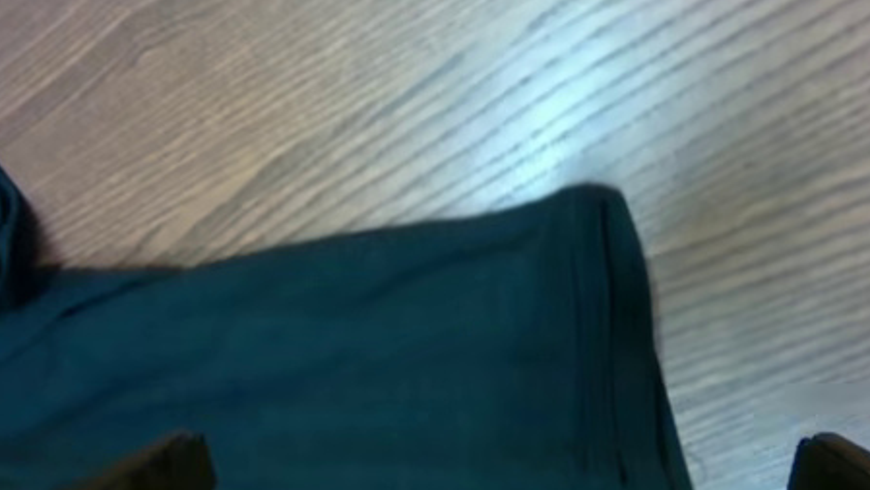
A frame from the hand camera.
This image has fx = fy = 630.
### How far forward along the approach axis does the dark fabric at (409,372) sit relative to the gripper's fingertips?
~0.188 meters

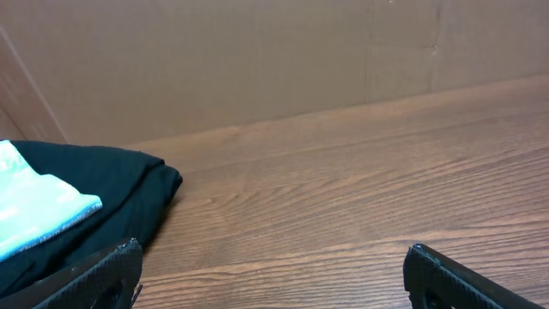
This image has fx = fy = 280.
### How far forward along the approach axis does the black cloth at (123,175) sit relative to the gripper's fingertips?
~0.230 meters

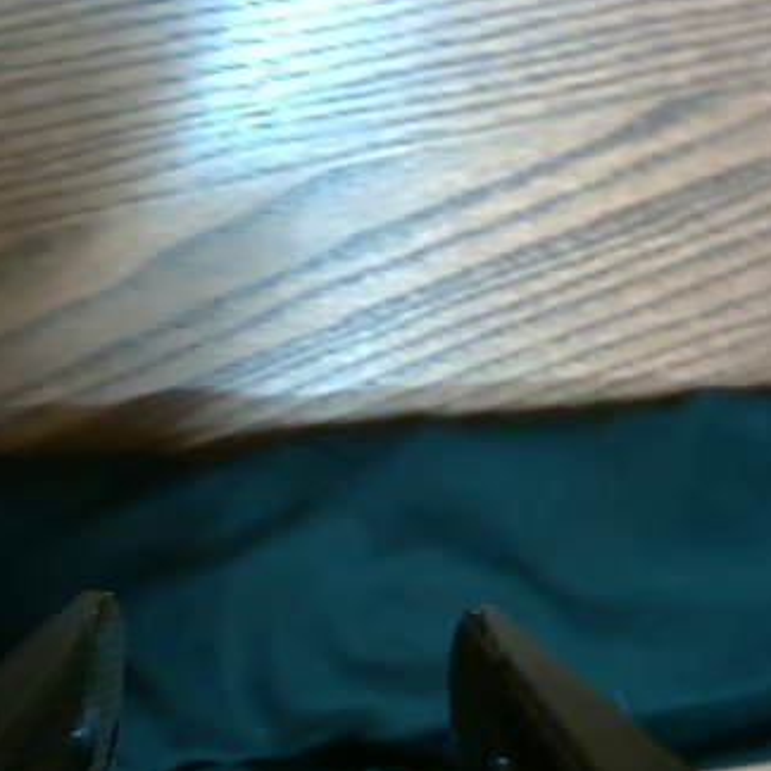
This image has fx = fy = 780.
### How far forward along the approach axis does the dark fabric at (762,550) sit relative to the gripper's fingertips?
~0.130 meters

